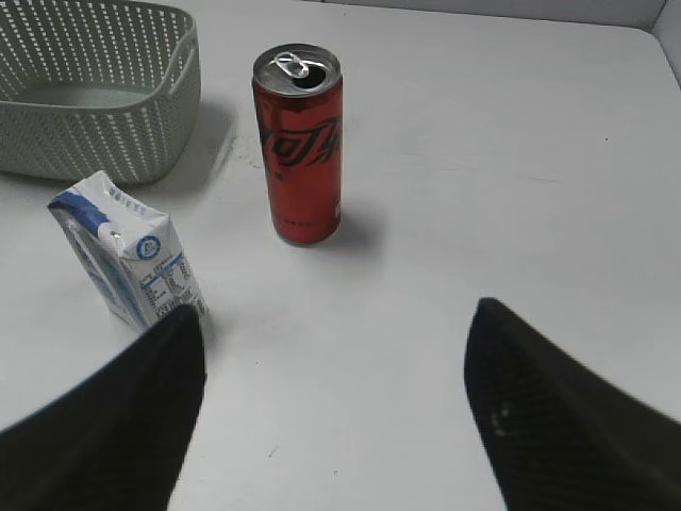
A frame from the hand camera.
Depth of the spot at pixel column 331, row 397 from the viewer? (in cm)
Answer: 32.5 cm
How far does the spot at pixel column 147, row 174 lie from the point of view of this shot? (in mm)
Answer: 424 mm
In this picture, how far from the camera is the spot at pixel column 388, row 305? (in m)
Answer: 0.369 m
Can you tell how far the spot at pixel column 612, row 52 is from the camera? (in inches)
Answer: 22.8 in
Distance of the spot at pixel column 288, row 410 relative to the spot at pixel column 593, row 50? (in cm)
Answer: 50.9 cm
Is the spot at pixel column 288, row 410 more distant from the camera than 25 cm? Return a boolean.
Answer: true
